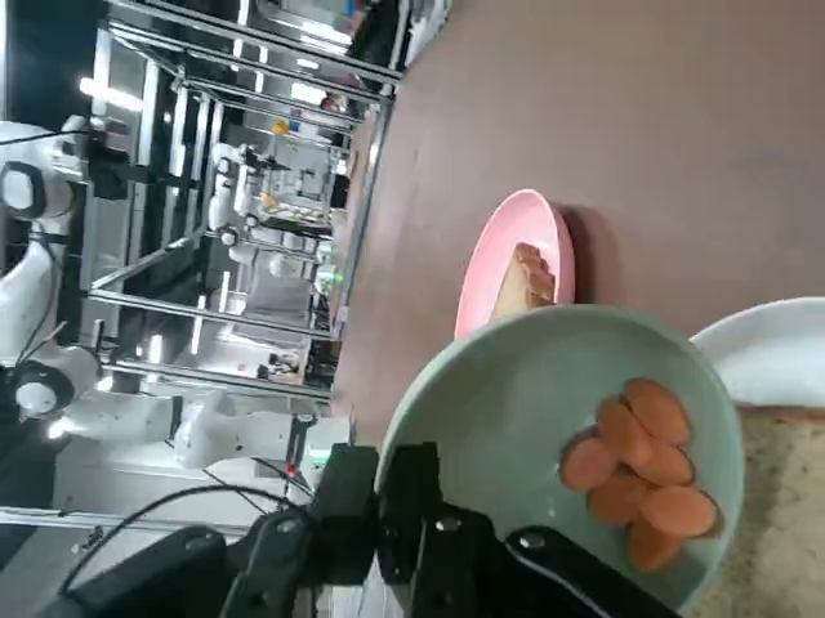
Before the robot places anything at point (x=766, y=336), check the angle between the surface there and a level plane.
47 deg
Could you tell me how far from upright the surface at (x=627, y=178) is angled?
90 deg
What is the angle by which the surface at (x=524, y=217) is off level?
33 deg
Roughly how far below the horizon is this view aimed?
13 deg
